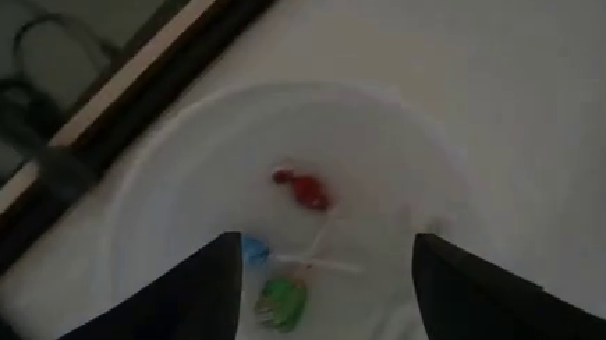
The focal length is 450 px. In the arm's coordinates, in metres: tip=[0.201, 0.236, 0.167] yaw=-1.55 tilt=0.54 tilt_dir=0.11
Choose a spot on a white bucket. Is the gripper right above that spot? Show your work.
White bucket: pixel (165, 188)
Going straight down, the gripper lands at: (326, 262)
Offset right in the picture ≈ -0.100 m
Offset up in the picture ≈ 0.046 m
Picture right, in the arm's axes = (cos(yaw), sin(yaw)) = (cos(-1.55), sin(-1.55)) = (0.021, -1.000)
Picture up, in the arm's axes = (-sin(yaw), cos(yaw)) = (1.000, 0.021)
Move = offset right × picture right + offset up × picture up = -0.100 × (0.021, -1.000) + 0.046 × (1.000, 0.021) = (0.044, 0.101) m
New position = tip + move = (0.201, 0.236) + (0.044, 0.101) = (0.245, 0.337) m
Length of the move = √(0.044² + 0.101²) = 0.110 m
Lined up (within 0.02 m)? 0.110 ≥ 0.02, so no
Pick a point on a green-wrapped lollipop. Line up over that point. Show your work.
Green-wrapped lollipop: pixel (283, 300)
Going straight down, the gripper lands at: (326, 262)
Offset right in the picture ≈ -0.026 m
Offset up in the picture ≈ -0.021 m
Picture right, in the arm's axes = (cos(yaw), sin(yaw)) = (cos(-1.55), sin(-1.55)) = (0.021, -1.000)
Picture up, in the arm's axes = (-sin(yaw), cos(yaw)) = (1.000, 0.021)
Move = offset right × picture right + offset up × picture up = -0.026 × (0.021, -1.000) + (-0.021) × (1.000, 0.021) = (-0.022, 0.026) m
New position = tip + move = (0.201, 0.236) + (-0.022, 0.026) = (0.179, 0.262) m
Length of the move = √((-0.022)² + 0.026²) = 0.034 m
Already lined up (within 0.02 m)? 0.034 ≥ 0.02, so no
